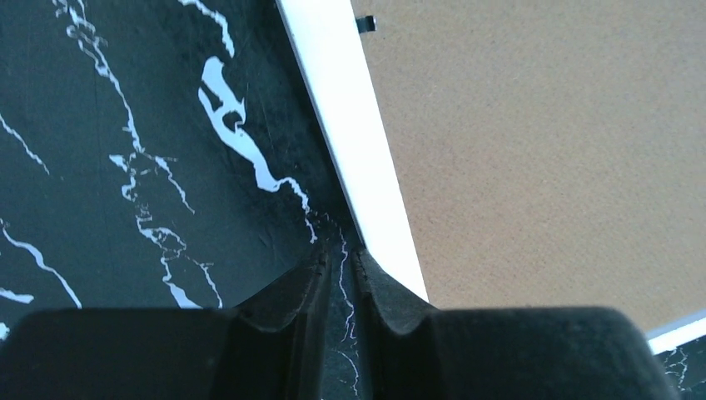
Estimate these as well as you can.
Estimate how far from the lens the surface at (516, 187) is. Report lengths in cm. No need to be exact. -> 16 centimeters.
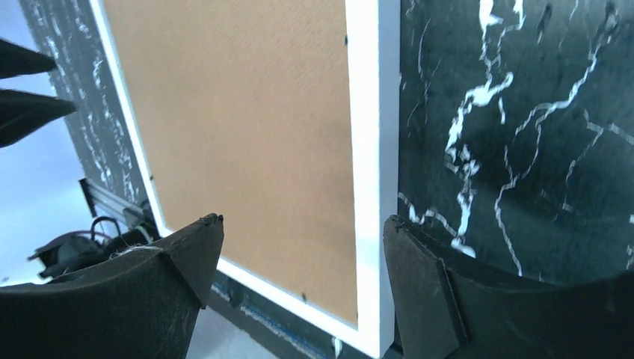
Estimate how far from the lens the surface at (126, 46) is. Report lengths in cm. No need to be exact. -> 35 centimeters.
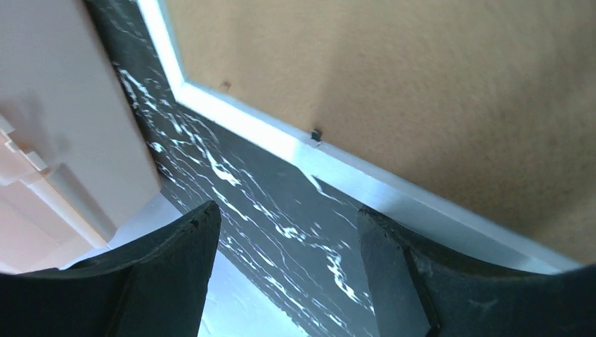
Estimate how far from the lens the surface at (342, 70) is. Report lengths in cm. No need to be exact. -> 12 centimeters.
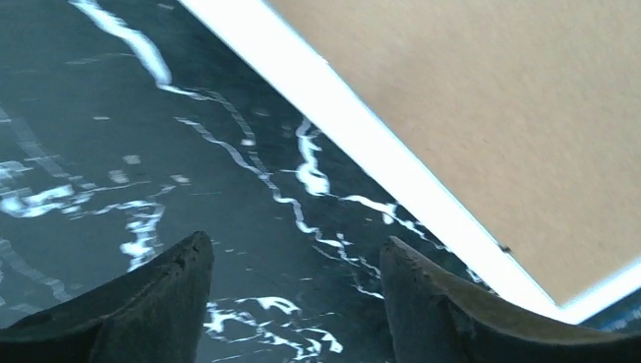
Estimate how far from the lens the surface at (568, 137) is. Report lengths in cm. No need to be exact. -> 20 centimeters.
